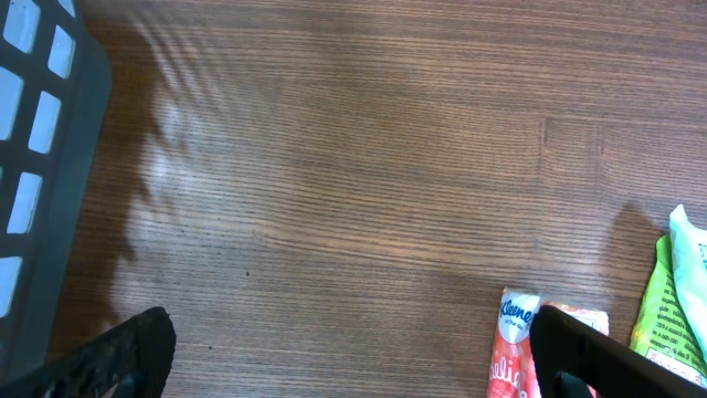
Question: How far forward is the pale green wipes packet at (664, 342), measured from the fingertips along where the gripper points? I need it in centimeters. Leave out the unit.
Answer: 7

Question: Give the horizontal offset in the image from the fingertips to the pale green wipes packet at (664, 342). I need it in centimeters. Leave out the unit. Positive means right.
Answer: 17

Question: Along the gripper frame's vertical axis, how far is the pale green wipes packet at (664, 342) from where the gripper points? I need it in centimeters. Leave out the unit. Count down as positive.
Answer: 8

